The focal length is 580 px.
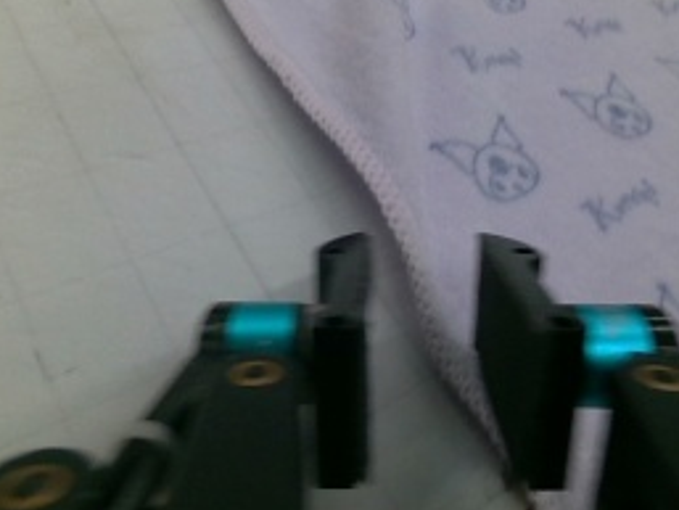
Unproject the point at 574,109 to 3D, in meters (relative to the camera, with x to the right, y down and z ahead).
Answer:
(0.071, -0.044, 0.168)

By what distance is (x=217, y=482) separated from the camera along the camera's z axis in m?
0.052

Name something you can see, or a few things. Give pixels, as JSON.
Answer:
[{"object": "cloth", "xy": [656, 112]}]

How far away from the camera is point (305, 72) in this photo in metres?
0.139

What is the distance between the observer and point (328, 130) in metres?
0.127

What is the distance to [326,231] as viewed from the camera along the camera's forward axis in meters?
0.121

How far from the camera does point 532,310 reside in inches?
2.97

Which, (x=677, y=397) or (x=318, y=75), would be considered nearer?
(x=677, y=397)

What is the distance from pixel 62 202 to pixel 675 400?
0.362 ft

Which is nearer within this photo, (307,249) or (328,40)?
(307,249)

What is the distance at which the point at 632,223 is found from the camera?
0.464 ft

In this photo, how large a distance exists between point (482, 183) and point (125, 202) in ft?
0.259

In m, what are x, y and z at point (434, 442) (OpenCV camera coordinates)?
(0.017, 0.034, 0.103)

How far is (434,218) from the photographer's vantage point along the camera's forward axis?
12.1 cm

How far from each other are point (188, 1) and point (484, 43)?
88 millimetres

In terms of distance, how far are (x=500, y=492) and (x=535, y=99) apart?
115mm

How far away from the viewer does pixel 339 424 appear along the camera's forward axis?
0.074m
